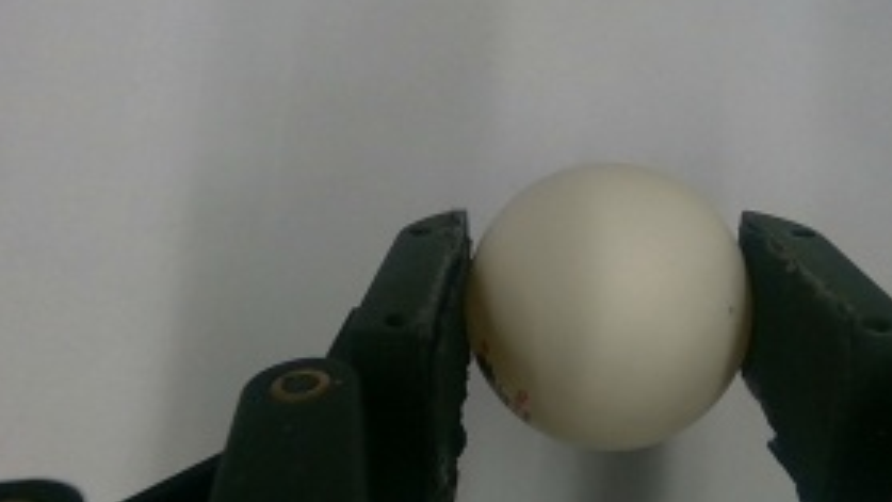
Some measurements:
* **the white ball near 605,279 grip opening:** 0.03 m
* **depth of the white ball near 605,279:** 0.08 m
